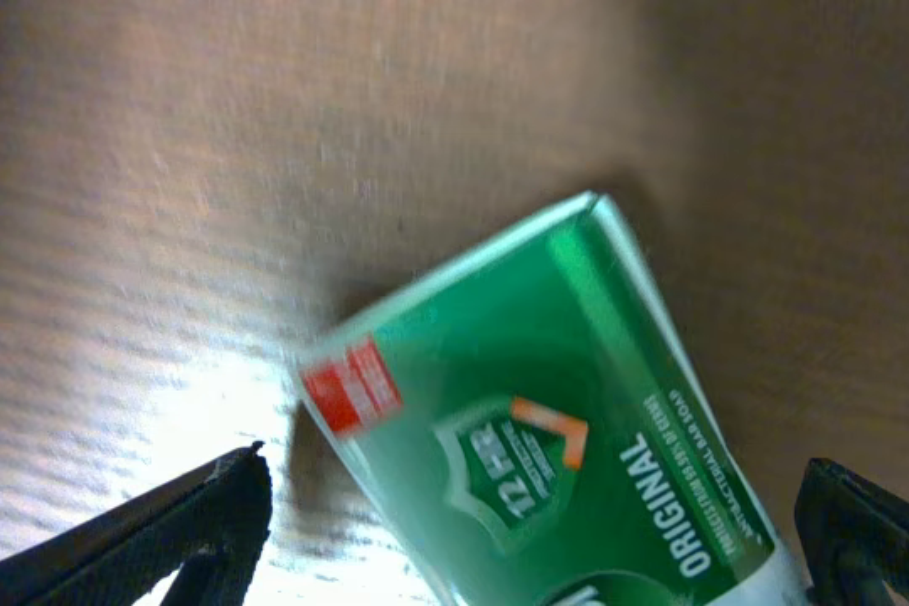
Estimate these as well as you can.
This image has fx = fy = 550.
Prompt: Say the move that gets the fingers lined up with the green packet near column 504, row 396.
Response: left 0.3 cm, up 2.6 cm

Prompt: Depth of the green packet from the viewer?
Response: 7.8 cm

